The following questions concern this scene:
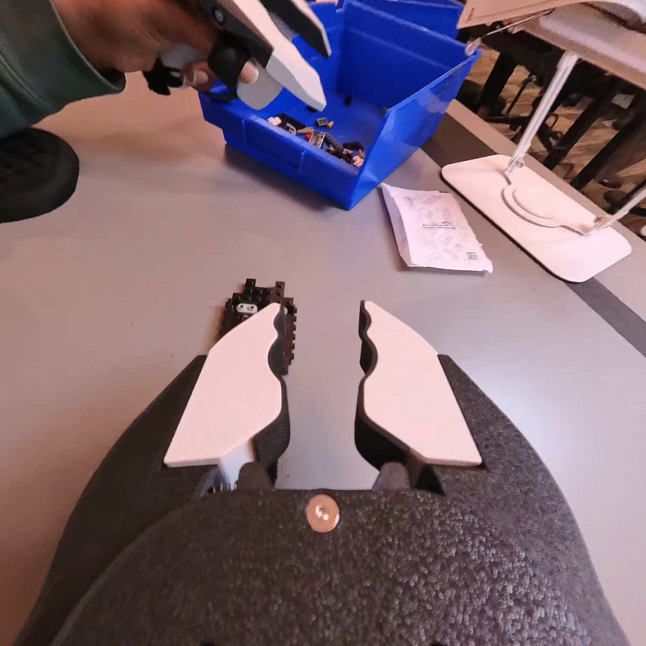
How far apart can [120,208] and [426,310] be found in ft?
0.99

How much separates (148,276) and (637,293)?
50.6 centimetres

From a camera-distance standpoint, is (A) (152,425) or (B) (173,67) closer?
(A) (152,425)

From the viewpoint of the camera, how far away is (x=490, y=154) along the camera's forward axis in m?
0.43

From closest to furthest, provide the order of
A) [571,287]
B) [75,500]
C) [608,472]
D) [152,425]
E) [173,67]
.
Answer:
1. [152,425]
2. [75,500]
3. [608,472]
4. [173,67]
5. [571,287]

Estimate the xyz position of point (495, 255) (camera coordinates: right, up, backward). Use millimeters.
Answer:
(193, 76, -303)

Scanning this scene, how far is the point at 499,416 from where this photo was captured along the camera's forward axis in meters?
0.07

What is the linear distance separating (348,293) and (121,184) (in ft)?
0.83

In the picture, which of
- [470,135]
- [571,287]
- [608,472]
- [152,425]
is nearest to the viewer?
[152,425]

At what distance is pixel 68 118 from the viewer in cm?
31.4

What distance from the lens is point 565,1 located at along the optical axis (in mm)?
212

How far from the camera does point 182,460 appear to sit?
0.06 m

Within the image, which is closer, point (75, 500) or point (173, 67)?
point (75, 500)

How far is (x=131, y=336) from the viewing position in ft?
0.63

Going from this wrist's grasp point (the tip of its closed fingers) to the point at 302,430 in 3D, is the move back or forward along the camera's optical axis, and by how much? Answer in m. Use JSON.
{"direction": "forward", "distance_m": 0.035}

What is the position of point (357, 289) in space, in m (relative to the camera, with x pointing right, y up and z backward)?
(0.032, 0.030, -0.248)

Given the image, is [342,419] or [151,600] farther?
[342,419]

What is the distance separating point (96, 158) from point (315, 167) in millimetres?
232

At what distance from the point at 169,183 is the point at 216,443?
12.17 inches

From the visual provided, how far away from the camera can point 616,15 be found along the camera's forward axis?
219 millimetres

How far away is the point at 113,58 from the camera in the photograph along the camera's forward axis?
222mm

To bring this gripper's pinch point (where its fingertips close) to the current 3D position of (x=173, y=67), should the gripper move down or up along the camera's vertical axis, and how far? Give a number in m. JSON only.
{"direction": "up", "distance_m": 0.215}

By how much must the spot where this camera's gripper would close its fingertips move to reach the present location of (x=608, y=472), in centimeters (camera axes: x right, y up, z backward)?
(20.6, -11.6, -5.1)

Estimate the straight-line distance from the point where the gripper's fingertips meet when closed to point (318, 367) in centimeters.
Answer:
7.3

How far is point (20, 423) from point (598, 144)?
3.81 metres

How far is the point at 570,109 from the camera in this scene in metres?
2.49

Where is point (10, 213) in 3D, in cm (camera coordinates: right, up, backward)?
(-25.8, 9.0, -22.4)
